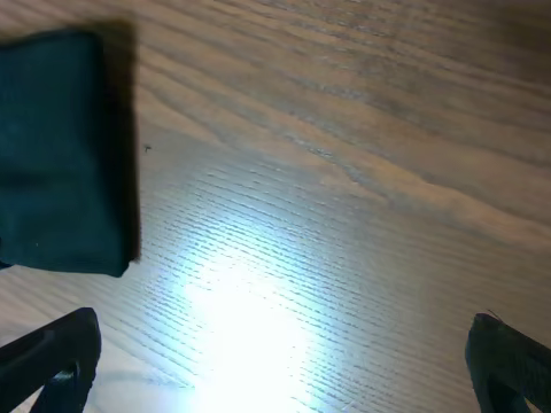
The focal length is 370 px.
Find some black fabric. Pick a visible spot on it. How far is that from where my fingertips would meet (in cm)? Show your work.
Where the fingertips would meet: pixel (282, 341), depth ≈ 9.5 cm
Black fabric: pixel (23, 165), depth ≈ 25.5 cm
Ahead = object depth - fingertip depth = 25.5 - 9.5 = 16.0 cm
Right of the fingertips ≈ -17.9 cm
Down from the fingertips ≈ -6.2 cm
Distance = sqrt(ahead^2 + right^2 + down^2) = sqrt(16.0^2 + (-17.9)^2 + (-6.2)^2) = 24.8 cm
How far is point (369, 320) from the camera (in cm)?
23.8
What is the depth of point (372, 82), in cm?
21.6
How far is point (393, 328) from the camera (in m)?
0.24
